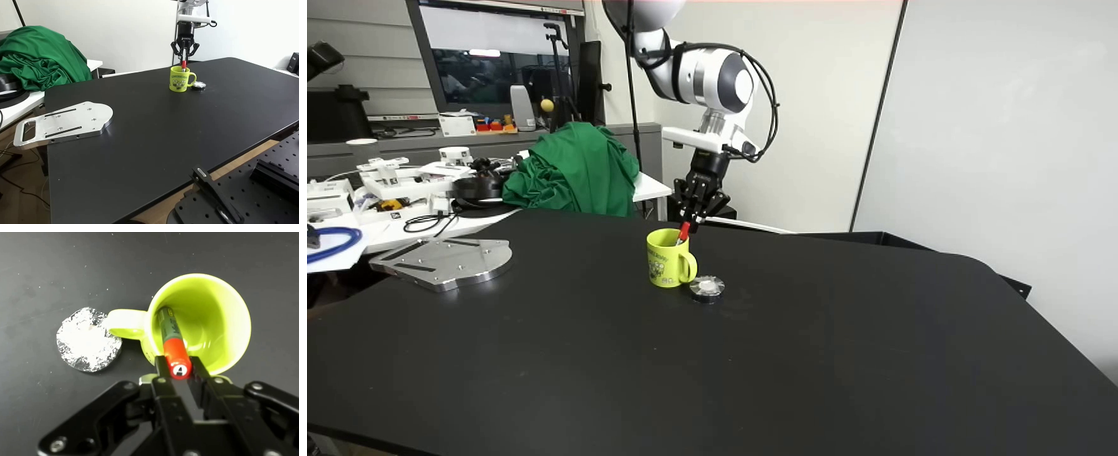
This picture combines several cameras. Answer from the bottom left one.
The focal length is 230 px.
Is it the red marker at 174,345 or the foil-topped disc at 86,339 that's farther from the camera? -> Farther: the foil-topped disc
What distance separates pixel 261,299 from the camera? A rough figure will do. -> Somewhere near 303 millimetres.
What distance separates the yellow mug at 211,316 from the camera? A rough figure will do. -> I'd estimate 233 millimetres.
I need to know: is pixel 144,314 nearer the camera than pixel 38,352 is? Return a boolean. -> True
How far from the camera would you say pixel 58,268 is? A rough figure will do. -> It's 277 millimetres away.
